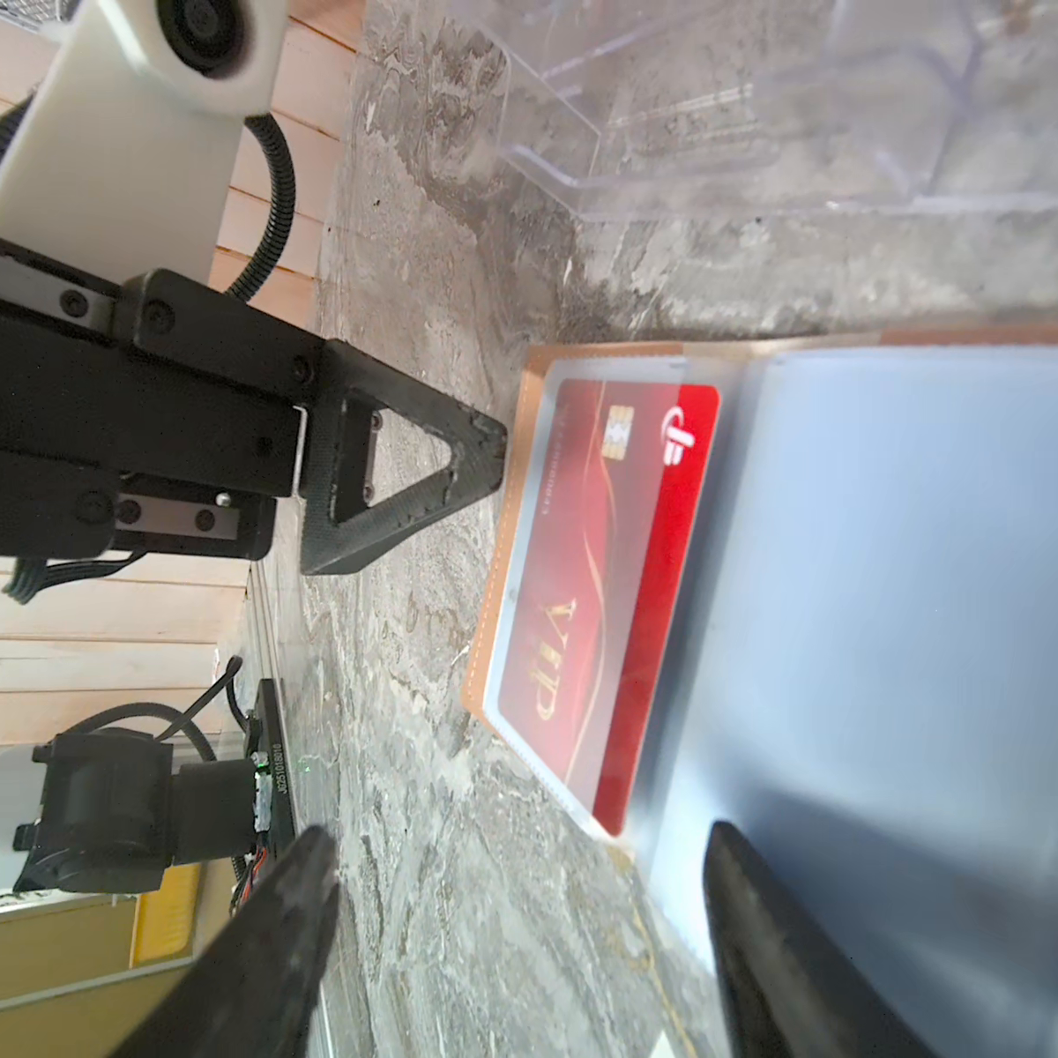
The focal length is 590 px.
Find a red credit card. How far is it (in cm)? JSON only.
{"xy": [629, 431], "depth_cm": 13.1}
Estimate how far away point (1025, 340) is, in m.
0.080
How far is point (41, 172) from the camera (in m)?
0.126
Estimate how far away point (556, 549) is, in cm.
15.1
